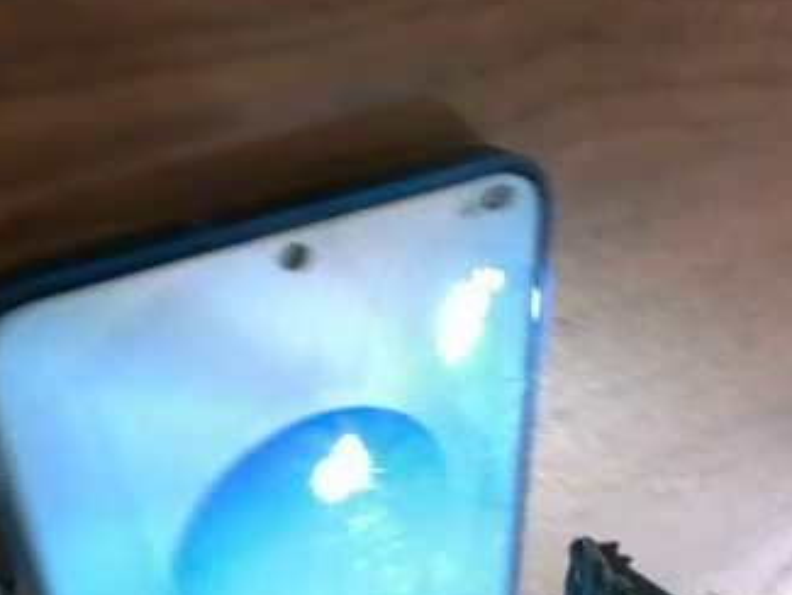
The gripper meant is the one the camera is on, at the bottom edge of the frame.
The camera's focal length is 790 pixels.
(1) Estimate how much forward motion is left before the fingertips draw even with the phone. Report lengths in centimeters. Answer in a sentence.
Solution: I'd say 1.1 cm.
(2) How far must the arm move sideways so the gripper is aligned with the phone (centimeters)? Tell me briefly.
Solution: Looks like 0.4 cm to the left.
